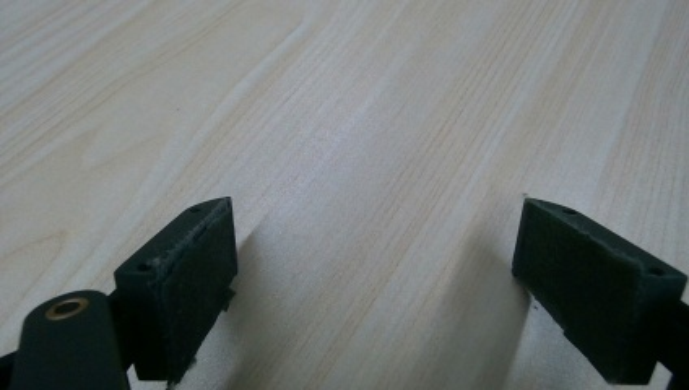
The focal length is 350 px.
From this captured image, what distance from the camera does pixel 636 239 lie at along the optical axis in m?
0.106

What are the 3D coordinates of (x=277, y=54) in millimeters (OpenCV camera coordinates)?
(-26, -54, 136)

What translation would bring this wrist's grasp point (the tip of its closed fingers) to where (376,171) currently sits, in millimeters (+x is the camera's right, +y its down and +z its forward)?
(1, -15, 2)

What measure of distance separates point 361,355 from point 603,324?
5.5 centimetres

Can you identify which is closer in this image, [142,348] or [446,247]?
[142,348]

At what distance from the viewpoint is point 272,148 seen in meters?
0.119

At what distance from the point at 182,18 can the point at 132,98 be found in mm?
42

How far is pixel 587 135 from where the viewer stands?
0.121 m

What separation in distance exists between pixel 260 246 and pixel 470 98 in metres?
0.089

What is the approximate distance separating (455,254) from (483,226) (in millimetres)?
13

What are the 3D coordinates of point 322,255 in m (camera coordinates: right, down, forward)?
(-0.007, 0.018, 0.104)

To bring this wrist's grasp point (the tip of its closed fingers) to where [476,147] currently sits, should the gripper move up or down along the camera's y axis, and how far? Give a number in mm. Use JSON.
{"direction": "up", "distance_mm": 24}

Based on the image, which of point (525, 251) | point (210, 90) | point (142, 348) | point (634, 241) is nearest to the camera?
point (142, 348)

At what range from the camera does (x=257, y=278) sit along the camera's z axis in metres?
0.102

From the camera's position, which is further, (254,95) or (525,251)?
(254,95)

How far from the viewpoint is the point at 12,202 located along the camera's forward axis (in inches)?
4.39

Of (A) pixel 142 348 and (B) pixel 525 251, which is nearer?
(A) pixel 142 348

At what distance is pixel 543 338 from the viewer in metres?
0.095

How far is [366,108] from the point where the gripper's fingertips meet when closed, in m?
0.040

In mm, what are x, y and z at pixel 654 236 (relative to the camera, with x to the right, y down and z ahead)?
(94, 13, 107)

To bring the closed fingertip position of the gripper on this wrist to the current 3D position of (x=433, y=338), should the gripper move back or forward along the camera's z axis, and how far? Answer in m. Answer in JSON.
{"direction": "back", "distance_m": 0.018}

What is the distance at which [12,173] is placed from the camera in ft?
0.379

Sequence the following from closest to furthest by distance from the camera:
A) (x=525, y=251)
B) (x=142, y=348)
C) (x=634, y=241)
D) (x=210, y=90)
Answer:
1. (x=142, y=348)
2. (x=525, y=251)
3. (x=634, y=241)
4. (x=210, y=90)

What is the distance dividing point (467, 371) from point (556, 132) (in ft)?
0.279

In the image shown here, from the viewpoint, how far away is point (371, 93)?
0.128m

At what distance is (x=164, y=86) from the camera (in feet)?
0.426

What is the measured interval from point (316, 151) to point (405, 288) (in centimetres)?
5.2
